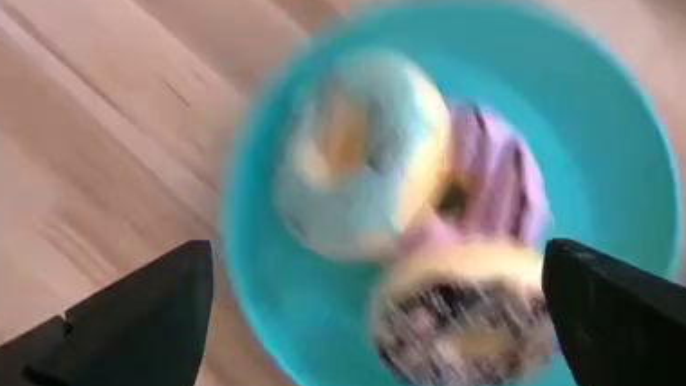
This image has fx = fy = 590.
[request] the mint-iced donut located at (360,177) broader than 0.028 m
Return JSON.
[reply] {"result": true}
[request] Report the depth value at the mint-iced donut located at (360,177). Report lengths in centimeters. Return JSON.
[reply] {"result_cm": 22.3}
